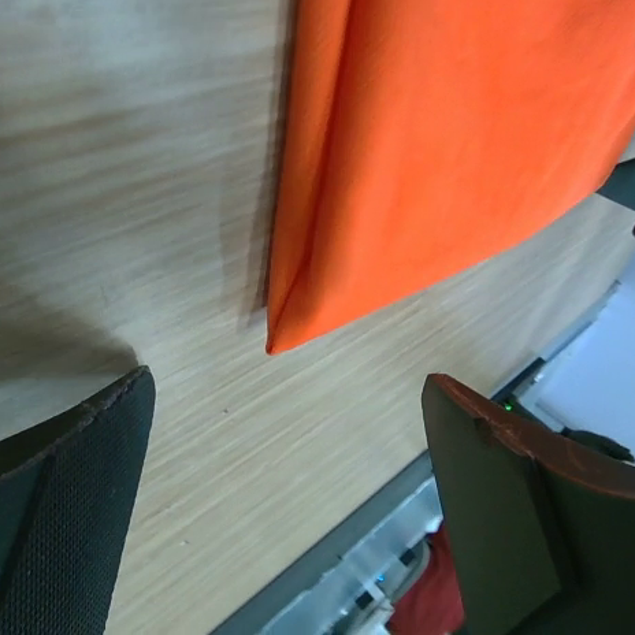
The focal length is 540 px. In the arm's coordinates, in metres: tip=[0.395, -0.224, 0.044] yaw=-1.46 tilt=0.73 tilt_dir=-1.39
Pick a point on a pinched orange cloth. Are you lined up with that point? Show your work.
Pinched orange cloth: pixel (461, 107)
Going straight down, the gripper lands at: (226, 315)
Error right in the image ≈ 0.072 m
Error up in the image ≈ 0.050 m
Image right, in the arm's axes = (cos(yaw), sin(yaw)) = (cos(-1.46), sin(-1.46)) = (0.111, -0.994)
Image up, in the arm's axes = (-sin(yaw), cos(yaw)) = (0.994, 0.111)
Move = error right · image right + error up · image up = 0.072 · (0.111, -0.994) + 0.050 · (0.994, 0.111) = (0.058, -0.066) m
New position = tip + move = (0.395, -0.224) + (0.058, -0.066) = (0.453, -0.290) m
Length of the move = √(0.058² + (-0.066)²) = 0.088 m
Lined up (within 0.02 m)? 0.088 ≥ 0.02, so no
